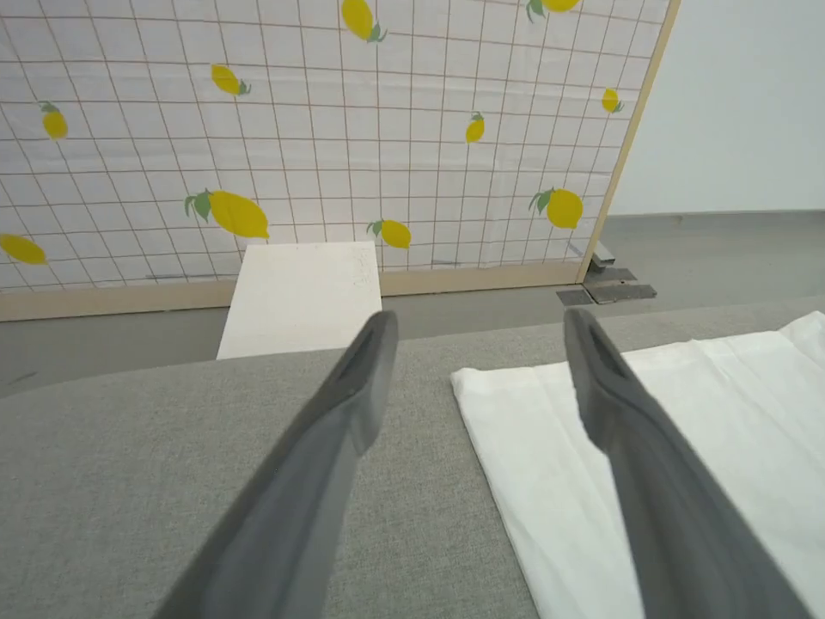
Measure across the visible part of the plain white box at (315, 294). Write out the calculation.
Actual size: about 22.6 cm
Edge pixels: (231, 302), (379, 288)
Size in the image = sqrt((379 - 231)^2 + (302 - 288)^2) = 149 px
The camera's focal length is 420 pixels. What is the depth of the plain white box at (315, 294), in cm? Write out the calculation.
Distance = focal length * actual size / size in the image = 420 * 22.6 / 149 = 63.7 cm
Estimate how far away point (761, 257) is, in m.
1.178
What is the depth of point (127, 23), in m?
0.505
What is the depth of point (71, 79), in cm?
52.7
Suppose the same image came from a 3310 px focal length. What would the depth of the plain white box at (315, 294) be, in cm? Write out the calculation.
Distance = focal length * actual size / size in the image = 3310 * 22.6 / 149 = 502.1 cm
